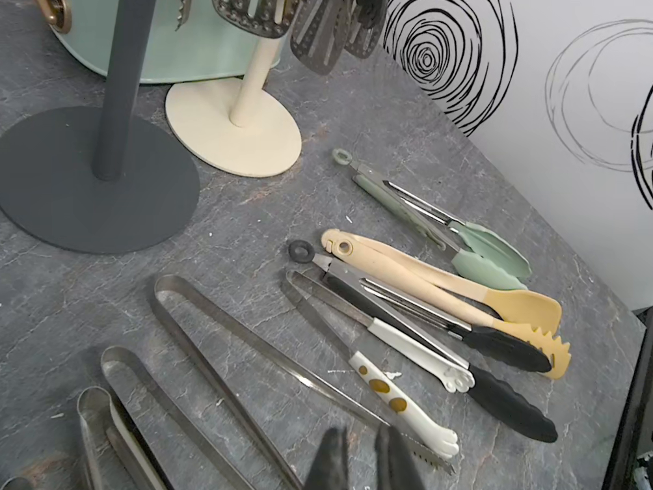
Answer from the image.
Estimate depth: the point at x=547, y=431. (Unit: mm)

368

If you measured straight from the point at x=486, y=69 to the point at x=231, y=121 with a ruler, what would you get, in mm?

457

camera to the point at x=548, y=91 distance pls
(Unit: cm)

62.5

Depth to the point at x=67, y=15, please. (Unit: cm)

36.0

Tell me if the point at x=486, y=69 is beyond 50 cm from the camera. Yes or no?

yes

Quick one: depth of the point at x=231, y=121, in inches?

17.3

